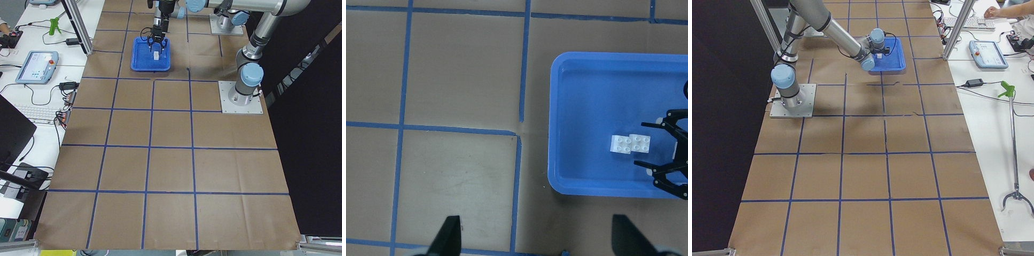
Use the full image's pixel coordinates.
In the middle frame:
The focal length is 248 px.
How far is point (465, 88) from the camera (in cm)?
50.1
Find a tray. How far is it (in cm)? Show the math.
Location: (586, 107)
Edge pixels: (617, 196), (621, 53)
Size in pixels = sqrt((621 - 617)^2 + (196 - 53)^2) = 143 px
True size: about 26.5 cm
Depth = focal length * true size / size in pixels = 248 * 26.5 / 143 = 46.0 cm
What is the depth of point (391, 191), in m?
0.502
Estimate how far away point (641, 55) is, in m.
0.454
